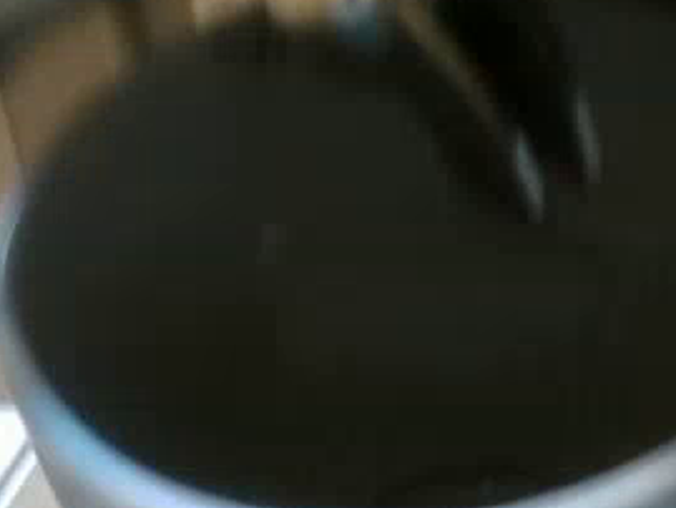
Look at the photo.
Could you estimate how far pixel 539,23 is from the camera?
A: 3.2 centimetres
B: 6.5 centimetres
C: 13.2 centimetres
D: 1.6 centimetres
C

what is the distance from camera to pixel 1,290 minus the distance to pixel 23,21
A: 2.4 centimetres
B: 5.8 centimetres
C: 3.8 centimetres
C

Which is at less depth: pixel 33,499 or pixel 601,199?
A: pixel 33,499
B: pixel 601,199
B

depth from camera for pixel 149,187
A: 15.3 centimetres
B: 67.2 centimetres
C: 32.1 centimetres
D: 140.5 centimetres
A

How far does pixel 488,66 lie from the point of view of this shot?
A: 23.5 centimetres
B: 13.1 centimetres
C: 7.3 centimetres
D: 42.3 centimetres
B

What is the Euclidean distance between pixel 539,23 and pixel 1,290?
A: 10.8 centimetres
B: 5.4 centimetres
B

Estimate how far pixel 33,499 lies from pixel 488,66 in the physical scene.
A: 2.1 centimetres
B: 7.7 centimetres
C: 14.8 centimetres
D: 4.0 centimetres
C

